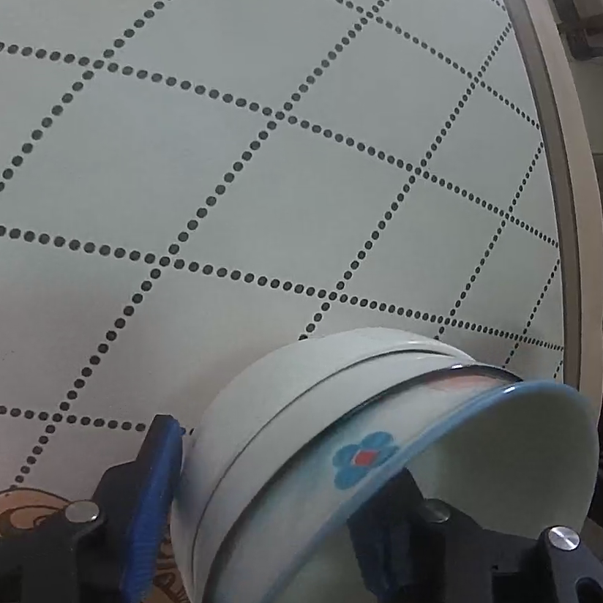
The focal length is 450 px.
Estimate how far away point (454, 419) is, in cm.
7.2
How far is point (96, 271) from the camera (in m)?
0.13
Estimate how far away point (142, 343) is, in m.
0.14
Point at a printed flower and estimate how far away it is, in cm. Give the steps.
Position in the image: (353, 462)
Edges: (334, 477), (389, 433)
Size in pixels = √((389 - 334)² + (477 - 433)²) = 70 px
Physical size ≈ 1.2 cm
Distance from the camera = focal length · physical size / size in pixels = 450 · 1.2 / 70 = 7.7 cm
